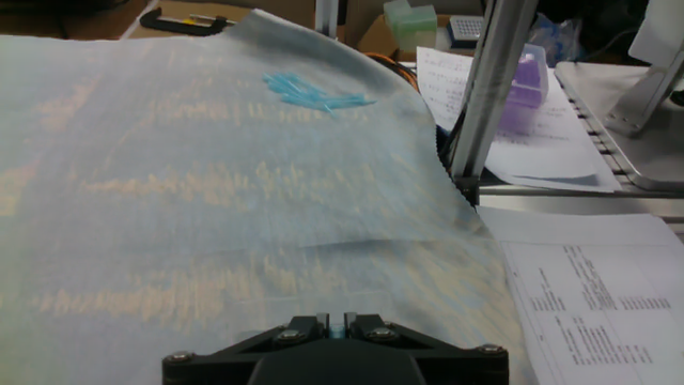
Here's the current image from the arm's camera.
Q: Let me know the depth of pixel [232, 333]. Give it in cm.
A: 38 cm
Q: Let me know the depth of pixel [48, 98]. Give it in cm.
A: 60 cm
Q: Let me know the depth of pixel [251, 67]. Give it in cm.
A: 70 cm
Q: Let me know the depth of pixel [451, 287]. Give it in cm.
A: 43 cm
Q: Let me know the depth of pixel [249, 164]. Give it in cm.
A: 54 cm
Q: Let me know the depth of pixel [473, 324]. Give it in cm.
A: 40 cm
